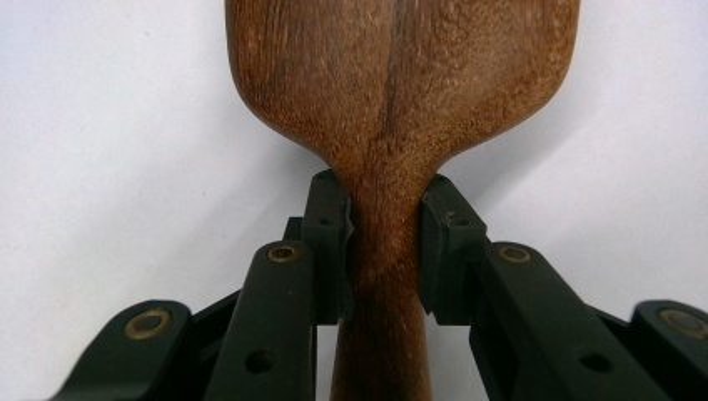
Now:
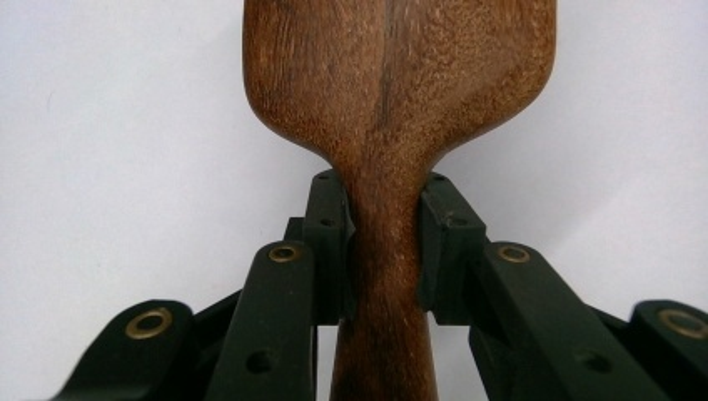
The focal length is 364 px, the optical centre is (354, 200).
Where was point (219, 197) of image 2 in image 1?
[138, 137]
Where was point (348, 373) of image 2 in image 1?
on the gripper
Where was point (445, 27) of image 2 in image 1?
moved
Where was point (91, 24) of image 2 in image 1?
out of view
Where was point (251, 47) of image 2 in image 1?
moved
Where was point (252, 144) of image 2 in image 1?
[176, 53]
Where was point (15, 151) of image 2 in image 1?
out of view
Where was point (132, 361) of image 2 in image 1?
on the gripper
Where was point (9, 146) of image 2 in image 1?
out of view
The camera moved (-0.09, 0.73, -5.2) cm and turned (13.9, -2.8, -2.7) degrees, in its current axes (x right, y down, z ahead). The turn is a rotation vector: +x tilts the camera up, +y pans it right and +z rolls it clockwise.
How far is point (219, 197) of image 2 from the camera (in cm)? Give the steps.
Same point in image 1: (138, 137)
Lens distortion: small
Without the rotation = (138, 137) rotated by (-13.9, 2.8, 2.7) degrees = (165, 217)
Disparity in x = 165 - 219 = -54 px
Pixels from centre = 165 - 354 = -189 px
Depth = (focal length * move right - pixels from centre * move ahead) / disparity = (364 * (-0.09) - (-189) * (-5.2)) / (-54) = (-32.76 - 982.8) / (-54) = -1015.56 / (-54) = 18.8 cm
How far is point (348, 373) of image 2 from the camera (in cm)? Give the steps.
Same point in image 1: it moves with the camera, so can't triangulate
Depth by eye: about 8.8 cm
